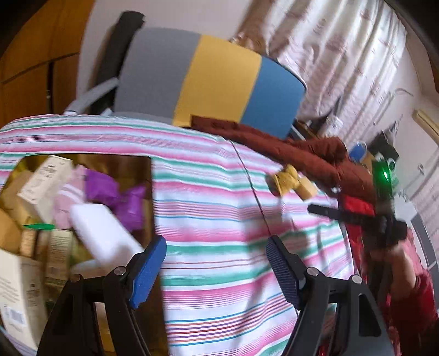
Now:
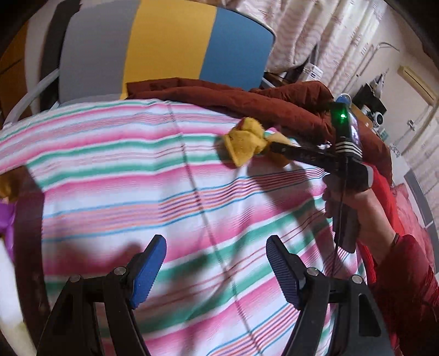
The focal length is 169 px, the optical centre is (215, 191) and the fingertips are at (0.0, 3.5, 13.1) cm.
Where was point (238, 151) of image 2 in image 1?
[282, 186]
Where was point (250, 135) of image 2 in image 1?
[290, 177]
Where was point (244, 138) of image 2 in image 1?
[286, 178]
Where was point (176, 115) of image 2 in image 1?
[240, 154]
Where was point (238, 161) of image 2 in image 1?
[281, 192]
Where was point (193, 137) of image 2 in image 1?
[252, 172]
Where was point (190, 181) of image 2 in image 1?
[255, 199]
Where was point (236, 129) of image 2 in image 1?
[281, 171]
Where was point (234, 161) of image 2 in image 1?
[279, 192]
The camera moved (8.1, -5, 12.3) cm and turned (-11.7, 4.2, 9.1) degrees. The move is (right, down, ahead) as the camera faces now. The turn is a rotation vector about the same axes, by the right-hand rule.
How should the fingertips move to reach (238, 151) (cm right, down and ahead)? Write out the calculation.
In image 1: (282, 186)
Lens distortion: too large to triangulate
Estimated depth: about 22.8 cm
Right of the camera: about 3.1 cm
Down from the camera: about -5.6 cm
From the fingertips = (right, down, depth) - fingertips = (3.1, -5.6, 22.8) - (0.0, 3.5, 13.1) = (3.1, -9.1, 9.7) cm
Between the fingers? no
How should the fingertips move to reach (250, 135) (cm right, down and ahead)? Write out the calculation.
In image 1: (290, 177)
Lens distortion: too large to triangulate
Estimated depth: about 22.4 cm
Right of the camera: about 4.8 cm
Down from the camera: about -7.8 cm
From the fingertips = (right, down, depth) - fingertips = (4.8, -7.8, 22.4) - (0.0, 3.5, 13.1) = (4.8, -11.3, 9.3) cm
Between the fingers? no
